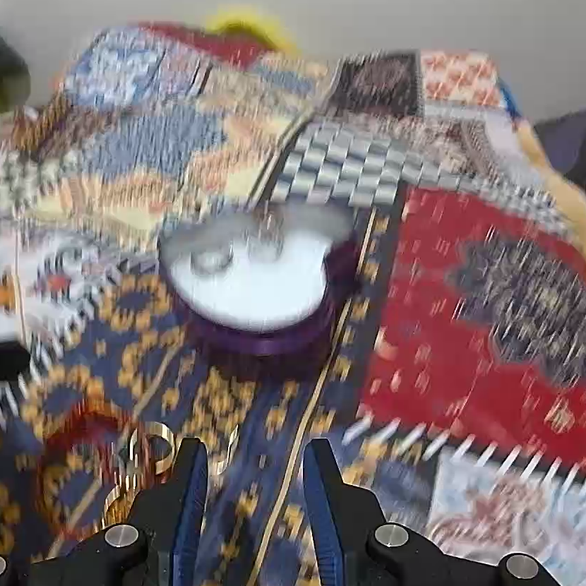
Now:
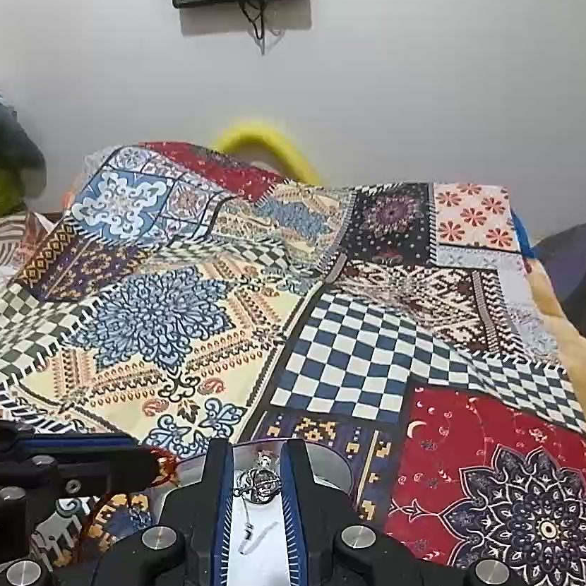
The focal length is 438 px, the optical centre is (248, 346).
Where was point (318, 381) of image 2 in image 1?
[315, 177]
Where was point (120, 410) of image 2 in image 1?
[126, 211]
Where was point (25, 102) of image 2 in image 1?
[4, 14]
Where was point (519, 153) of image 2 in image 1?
[510, 41]
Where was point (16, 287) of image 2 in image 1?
[14, 156]
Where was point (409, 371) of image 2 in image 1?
[401, 172]
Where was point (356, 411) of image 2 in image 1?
[353, 198]
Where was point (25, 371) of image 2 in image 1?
[32, 199]
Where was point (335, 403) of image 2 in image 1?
[332, 192]
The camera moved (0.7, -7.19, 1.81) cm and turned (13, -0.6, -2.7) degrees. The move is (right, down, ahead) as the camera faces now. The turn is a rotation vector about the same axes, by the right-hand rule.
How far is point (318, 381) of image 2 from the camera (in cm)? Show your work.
In image 1: (315, 177)
Lens distortion: too large to triangulate
Depth ≈ 29.3 cm
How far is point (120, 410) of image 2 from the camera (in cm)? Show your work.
In image 1: (126, 211)
Lens distortion: too large to triangulate
Depth ≈ 27.6 cm
